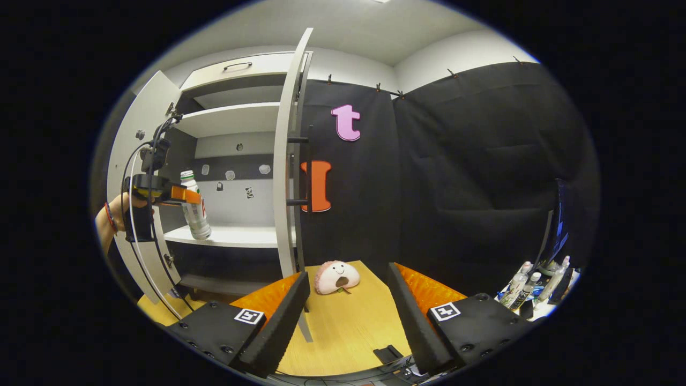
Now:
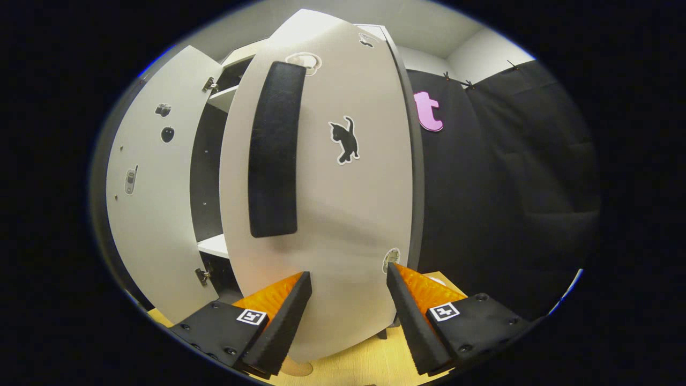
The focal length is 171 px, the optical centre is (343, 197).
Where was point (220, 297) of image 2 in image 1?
[182, 279]
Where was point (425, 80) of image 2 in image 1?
[355, 92]
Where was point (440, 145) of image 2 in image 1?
[354, 153]
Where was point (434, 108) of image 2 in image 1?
[354, 120]
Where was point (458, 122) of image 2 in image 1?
[375, 131]
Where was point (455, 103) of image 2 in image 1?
[377, 114]
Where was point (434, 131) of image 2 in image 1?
[350, 141]
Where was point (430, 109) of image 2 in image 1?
[350, 120]
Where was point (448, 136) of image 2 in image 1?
[363, 145]
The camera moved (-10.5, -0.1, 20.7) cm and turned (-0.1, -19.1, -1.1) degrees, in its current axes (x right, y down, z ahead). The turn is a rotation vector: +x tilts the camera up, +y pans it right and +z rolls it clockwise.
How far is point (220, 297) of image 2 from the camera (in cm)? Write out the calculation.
Match in image 1: (182, 279)
Lens distortion: too large to triangulate
Depth by eye: about 35.1 cm
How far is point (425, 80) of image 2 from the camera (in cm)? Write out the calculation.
Match in image 1: (355, 92)
Lens distortion: too large to triangulate
Depth by eye: about 81.3 cm
